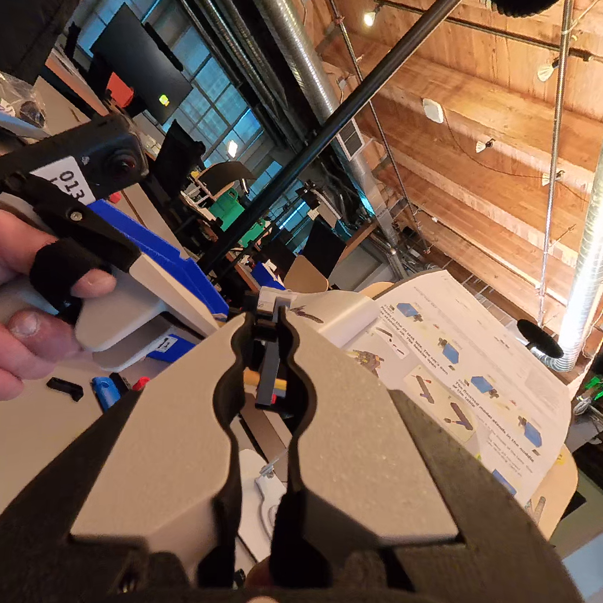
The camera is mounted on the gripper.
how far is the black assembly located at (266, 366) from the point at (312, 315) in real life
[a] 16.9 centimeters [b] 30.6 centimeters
b
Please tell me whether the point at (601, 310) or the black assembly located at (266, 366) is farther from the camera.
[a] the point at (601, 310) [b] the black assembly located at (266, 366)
a
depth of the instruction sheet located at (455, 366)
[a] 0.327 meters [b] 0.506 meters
b
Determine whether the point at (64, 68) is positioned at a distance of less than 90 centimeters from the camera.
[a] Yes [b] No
b
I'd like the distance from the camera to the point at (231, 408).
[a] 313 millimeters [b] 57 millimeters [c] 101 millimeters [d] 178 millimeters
c
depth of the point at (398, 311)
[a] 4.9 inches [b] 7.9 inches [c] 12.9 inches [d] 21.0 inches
d
